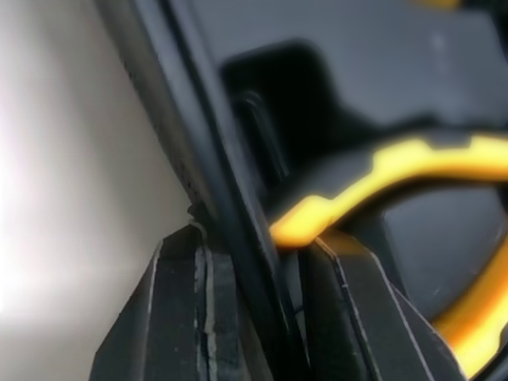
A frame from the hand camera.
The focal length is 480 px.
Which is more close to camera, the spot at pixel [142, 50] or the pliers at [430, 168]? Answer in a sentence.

Between the spot at pixel [142, 50] and the pliers at [430, 168], the one that comes first in depth is the spot at pixel [142, 50].

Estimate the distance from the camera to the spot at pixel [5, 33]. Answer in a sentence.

As far as I can tell, the spot at pixel [5, 33] is 3.6 in from the camera.

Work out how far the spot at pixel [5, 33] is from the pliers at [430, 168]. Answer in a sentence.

The distance from the spot at pixel [5, 33] to the pliers at [430, 168] is 3.5 in.

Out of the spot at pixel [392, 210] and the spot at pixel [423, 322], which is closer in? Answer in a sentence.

Of the spot at pixel [392, 210] and the spot at pixel [423, 322], the camera is closer to the spot at pixel [423, 322].

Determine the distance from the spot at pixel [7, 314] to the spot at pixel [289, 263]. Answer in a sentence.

The distance of the spot at pixel [7, 314] from the spot at pixel [289, 263] is about 2.1 in.

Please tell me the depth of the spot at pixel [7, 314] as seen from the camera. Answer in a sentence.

The camera depth at the spot at pixel [7, 314] is 3.4 in.

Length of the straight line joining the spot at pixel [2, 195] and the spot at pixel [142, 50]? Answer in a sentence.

The distance separating the spot at pixel [2, 195] and the spot at pixel [142, 50] is roughly 1.6 in.

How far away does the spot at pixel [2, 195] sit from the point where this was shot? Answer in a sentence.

The camera is separated from the spot at pixel [2, 195] by 3.5 in.

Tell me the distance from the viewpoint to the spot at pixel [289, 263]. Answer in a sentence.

Measured from the camera, the spot at pixel [289, 263] is 3.3 in away.

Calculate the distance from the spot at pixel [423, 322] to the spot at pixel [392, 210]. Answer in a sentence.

The vector from the spot at pixel [423, 322] to the spot at pixel [392, 210] has a length of 1.2 in.

